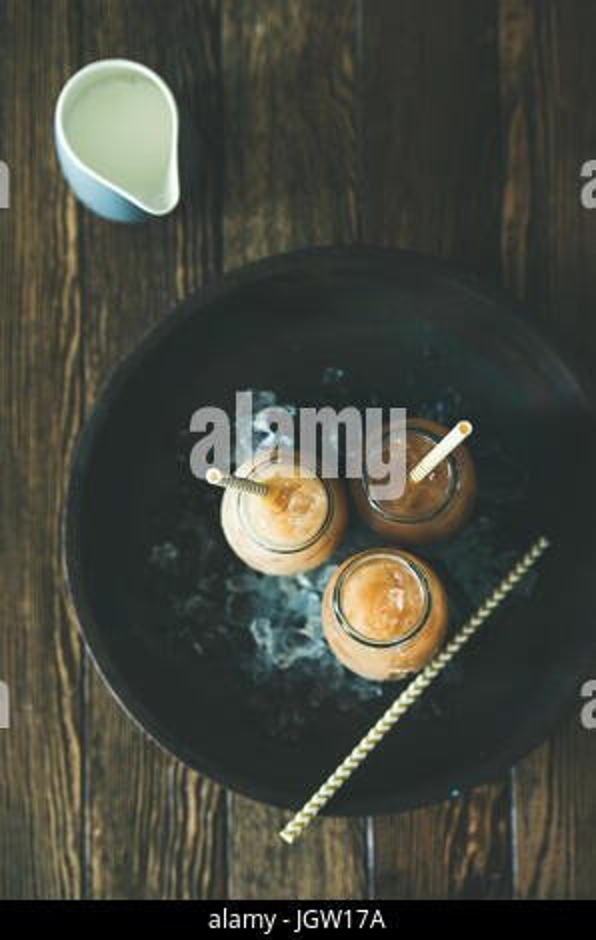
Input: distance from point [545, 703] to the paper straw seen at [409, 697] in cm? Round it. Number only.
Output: 7
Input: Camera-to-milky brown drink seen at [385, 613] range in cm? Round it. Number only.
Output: 66
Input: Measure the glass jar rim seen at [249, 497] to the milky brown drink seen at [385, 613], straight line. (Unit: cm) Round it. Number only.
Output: 9
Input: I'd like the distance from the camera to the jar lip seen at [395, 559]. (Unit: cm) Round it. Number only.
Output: 67
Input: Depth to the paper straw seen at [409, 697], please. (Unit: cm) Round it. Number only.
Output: 66
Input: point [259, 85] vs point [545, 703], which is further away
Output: point [259, 85]
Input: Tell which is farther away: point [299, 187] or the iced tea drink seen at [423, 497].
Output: point [299, 187]
